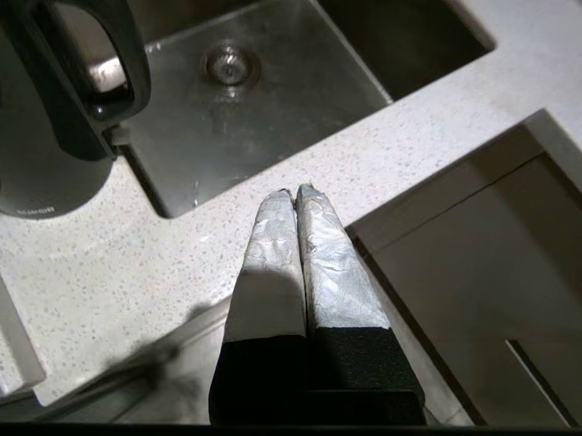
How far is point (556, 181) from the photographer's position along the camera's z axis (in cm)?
58.1

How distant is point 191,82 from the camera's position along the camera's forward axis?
0.672m

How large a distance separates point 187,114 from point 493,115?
1.474 feet

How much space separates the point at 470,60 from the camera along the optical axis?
0.587 meters

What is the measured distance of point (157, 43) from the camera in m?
0.668

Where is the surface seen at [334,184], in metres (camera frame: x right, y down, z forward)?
(0.047, -0.037, 0.438)

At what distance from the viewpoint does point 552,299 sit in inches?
27.92

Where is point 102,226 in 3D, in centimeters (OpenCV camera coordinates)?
(-18.5, 0.8, 37.1)

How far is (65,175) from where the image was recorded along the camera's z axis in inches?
12.75

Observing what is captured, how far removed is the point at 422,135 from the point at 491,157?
0.233 m

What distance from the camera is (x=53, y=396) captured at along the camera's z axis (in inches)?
12.32

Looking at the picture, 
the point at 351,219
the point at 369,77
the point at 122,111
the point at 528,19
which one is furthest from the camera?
the point at 369,77

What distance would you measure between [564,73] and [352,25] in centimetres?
34.6

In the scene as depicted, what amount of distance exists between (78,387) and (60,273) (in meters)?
0.103

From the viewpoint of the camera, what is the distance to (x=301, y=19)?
0.760 m

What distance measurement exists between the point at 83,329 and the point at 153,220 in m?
0.119

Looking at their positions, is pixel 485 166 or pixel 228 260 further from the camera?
pixel 485 166

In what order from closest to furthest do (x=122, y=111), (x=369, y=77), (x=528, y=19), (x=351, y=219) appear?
(x=122, y=111) → (x=351, y=219) → (x=528, y=19) → (x=369, y=77)

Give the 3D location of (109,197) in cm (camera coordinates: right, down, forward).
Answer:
(-18.2, -2.1, 38.2)

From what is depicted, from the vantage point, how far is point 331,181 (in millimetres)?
439

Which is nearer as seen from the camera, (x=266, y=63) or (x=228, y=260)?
(x=228, y=260)

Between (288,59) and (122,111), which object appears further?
(288,59)

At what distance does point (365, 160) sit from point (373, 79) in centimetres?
36.1
